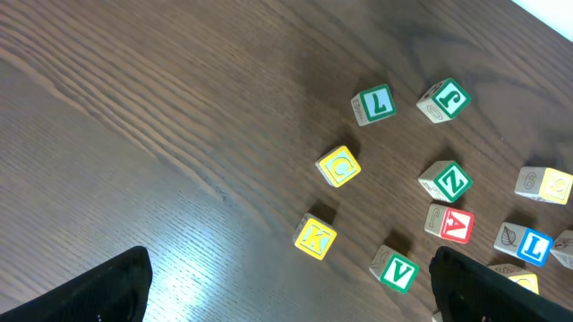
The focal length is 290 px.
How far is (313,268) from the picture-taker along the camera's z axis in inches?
11.80

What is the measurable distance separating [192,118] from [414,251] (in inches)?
10.61

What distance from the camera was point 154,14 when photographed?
29.7 centimetres

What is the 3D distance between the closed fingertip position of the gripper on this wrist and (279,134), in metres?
0.21

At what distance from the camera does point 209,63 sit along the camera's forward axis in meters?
0.30

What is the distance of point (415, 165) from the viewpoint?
309 mm

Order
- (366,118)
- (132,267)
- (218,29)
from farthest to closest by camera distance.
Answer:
1. (218,29)
2. (366,118)
3. (132,267)

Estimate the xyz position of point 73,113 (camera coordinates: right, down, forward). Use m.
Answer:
(-0.217, -0.049, 0.290)

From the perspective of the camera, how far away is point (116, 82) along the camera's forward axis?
11.53 inches

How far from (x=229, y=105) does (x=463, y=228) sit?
0.854 feet

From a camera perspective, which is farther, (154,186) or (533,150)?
(533,150)

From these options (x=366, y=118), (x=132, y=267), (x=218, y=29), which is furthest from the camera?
(x=218, y=29)

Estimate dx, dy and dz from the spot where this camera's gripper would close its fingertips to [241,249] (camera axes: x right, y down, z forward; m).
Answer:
(-0.048, 0.056, 0.201)

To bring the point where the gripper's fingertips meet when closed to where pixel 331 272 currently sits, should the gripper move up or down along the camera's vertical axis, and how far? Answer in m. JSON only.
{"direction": "down", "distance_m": 0.081}

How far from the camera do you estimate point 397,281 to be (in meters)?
0.27

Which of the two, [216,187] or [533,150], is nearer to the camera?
[216,187]

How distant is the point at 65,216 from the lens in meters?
0.29

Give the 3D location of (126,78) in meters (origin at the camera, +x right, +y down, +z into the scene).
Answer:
(-0.165, -0.085, 0.294)

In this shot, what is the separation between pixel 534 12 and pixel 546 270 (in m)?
0.28

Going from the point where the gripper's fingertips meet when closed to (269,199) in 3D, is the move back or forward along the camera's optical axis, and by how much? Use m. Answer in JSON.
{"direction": "forward", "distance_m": 0.204}

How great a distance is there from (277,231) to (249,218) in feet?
0.10

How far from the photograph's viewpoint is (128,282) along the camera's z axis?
3.20 inches

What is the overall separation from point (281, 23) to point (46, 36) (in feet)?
0.78

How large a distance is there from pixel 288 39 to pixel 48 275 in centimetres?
33.8

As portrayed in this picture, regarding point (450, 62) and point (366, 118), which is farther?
point (450, 62)

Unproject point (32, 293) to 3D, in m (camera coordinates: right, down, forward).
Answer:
(-0.252, 0.130, 0.283)

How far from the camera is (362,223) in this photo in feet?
1.00
